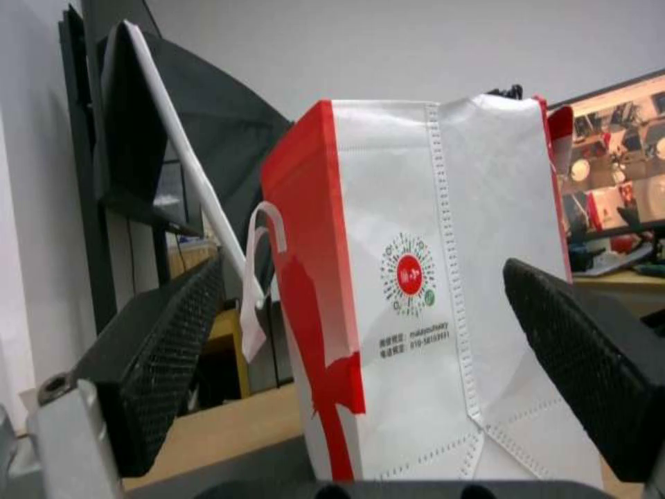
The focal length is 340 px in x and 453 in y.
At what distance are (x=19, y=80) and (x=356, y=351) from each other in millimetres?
999

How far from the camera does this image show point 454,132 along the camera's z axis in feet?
0.88

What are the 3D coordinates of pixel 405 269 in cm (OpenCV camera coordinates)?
(5.2, 1.0, 24.2)

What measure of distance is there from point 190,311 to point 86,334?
1.01 meters

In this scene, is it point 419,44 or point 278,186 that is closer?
point 278,186

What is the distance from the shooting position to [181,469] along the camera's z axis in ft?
1.77

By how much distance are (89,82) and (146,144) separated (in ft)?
0.59

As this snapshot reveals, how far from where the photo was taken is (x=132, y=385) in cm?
7.1

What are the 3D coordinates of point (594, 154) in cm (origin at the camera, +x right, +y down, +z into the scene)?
(84.9, -23.6, 109.2)

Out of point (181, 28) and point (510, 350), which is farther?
point (181, 28)

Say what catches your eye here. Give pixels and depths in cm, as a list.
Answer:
- takeout bag [444,292]: 25.2 cm

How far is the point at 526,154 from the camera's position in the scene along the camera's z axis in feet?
0.94

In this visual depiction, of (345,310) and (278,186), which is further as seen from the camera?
(278,186)

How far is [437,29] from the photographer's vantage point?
251.4 centimetres

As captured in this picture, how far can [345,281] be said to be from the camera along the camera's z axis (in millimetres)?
226

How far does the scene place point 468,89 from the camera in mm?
2534

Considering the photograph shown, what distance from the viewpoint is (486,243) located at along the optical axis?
10.53 inches

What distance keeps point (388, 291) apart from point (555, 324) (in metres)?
0.14
